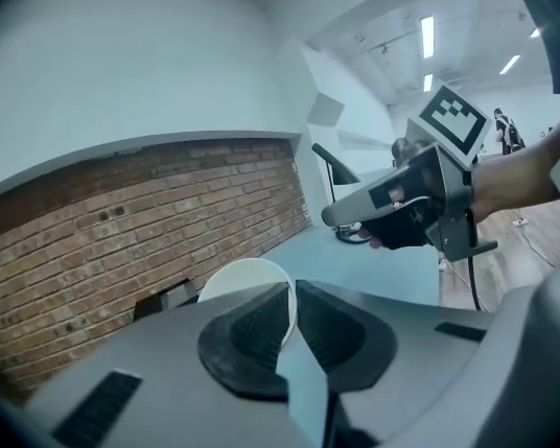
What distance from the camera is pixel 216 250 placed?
74.1 centimetres

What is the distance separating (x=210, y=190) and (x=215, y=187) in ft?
0.102

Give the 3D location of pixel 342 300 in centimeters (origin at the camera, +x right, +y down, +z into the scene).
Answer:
(3.1, 4.0, 7.5)

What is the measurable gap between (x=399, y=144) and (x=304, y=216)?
3.286 ft

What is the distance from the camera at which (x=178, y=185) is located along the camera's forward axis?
622 millimetres

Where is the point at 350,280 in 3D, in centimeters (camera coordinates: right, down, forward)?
(22.8, 19.0, 48.6)

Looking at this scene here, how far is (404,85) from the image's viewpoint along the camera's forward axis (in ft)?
8.583

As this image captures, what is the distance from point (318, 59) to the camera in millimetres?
784

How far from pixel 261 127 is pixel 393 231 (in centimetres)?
82.3

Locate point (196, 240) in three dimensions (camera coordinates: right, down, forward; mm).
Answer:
(-374, 81, 682)

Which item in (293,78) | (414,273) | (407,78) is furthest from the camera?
(407,78)

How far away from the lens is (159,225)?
0.579 meters

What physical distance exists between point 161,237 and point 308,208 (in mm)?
923

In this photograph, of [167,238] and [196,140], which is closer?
[167,238]

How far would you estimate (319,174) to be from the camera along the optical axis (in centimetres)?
99.9

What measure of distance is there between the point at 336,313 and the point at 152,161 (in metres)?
0.801

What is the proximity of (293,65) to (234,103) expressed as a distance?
0.576m

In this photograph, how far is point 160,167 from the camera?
568mm

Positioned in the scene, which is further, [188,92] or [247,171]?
[247,171]

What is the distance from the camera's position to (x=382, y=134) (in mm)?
2537

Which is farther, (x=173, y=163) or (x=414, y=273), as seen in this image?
(x=173, y=163)

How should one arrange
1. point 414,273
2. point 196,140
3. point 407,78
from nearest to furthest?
point 414,273
point 196,140
point 407,78

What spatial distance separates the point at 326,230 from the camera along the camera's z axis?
0.984 m
